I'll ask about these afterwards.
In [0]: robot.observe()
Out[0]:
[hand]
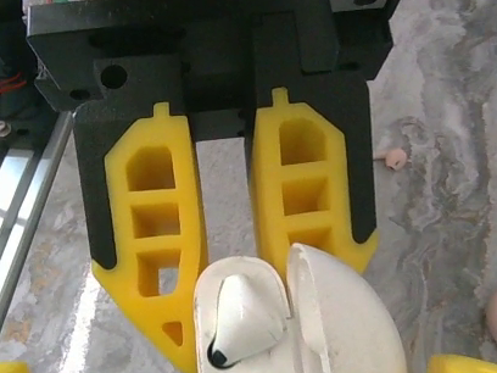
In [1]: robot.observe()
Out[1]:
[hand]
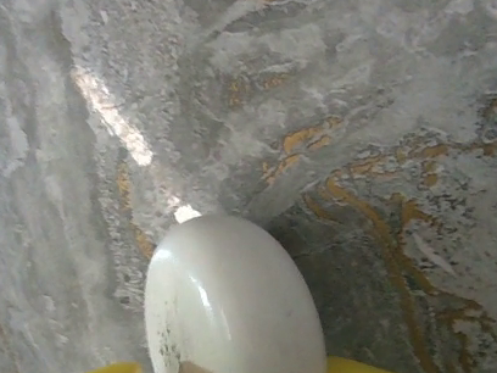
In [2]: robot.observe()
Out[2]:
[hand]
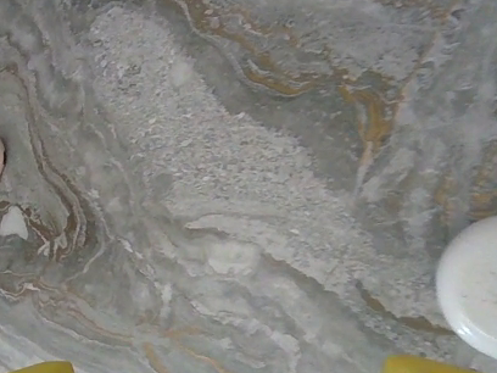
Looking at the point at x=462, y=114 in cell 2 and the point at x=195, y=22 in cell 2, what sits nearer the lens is the point at x=462, y=114 in cell 2.
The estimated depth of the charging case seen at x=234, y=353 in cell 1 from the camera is 3.0 inches.
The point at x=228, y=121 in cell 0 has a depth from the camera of 6.2 inches.
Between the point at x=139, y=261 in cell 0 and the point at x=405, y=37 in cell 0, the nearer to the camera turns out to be the point at x=139, y=261 in cell 0.
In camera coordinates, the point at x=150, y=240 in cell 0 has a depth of 4.2 inches.
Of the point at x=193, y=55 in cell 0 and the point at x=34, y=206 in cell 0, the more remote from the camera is the point at x=34, y=206 in cell 0.
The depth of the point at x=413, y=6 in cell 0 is 18.6 inches.
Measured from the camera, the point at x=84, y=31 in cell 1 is 4.8 inches away.
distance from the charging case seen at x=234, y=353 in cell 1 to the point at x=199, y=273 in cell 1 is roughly 0.6 inches
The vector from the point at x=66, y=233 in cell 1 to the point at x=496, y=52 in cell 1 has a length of 4.5 inches.
